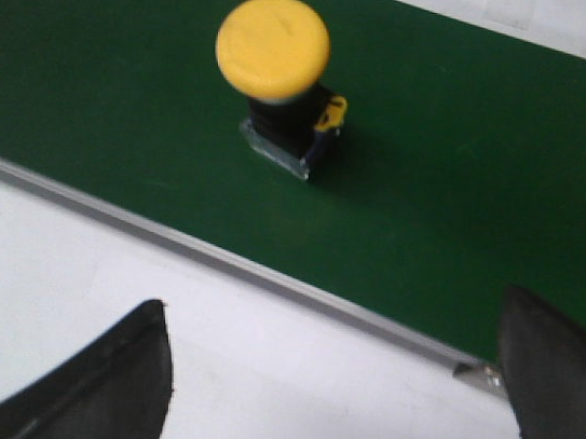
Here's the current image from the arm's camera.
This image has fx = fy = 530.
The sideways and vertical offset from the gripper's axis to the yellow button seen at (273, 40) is 1.9 cm left and 5.7 cm up.
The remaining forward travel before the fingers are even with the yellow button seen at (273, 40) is 7.3 cm.
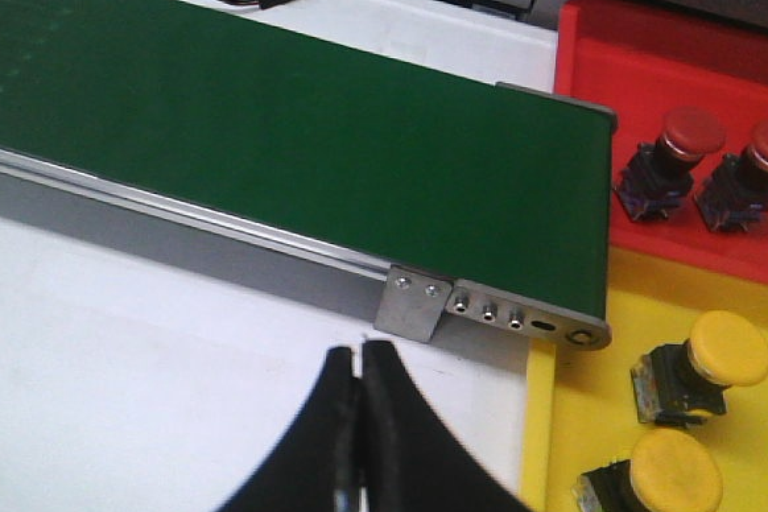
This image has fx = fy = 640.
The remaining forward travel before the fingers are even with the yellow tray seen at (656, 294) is 26.7 cm.
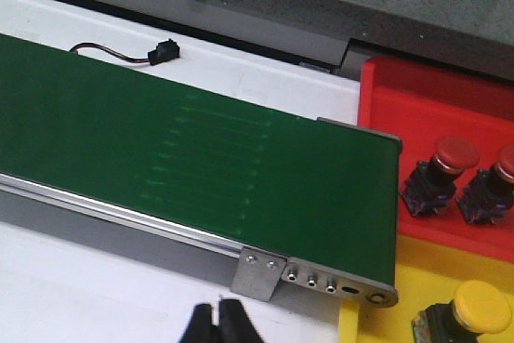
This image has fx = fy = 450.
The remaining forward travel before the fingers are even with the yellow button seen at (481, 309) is 16.7 cm.
